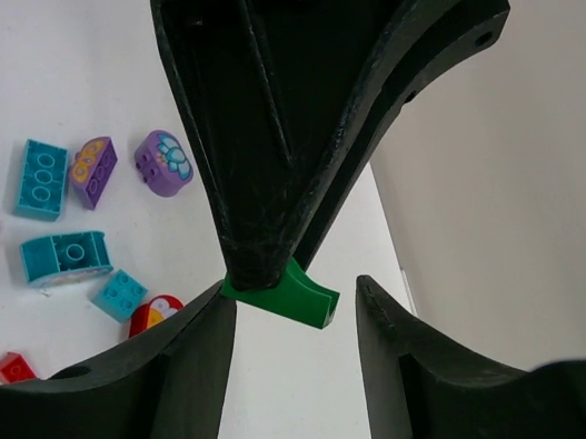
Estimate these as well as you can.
The teal brick at pixel column 65, row 259 appears at a camera distance of 34 centimetres.
How much farther the spot at column 533, row 295 is than the spot at column 75, row 129 from the camera: 15 centimetres.
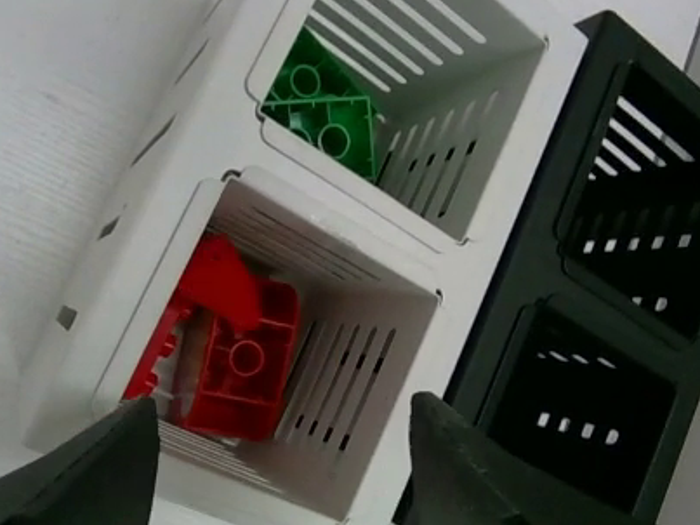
The green lego at pixel column 323, row 105 appears at a camera distance of 26 centimetres.
How much farther the black container at pixel column 539, row 272 is than the white container at pixel column 183, row 126 from the camera: 5 centimetres.
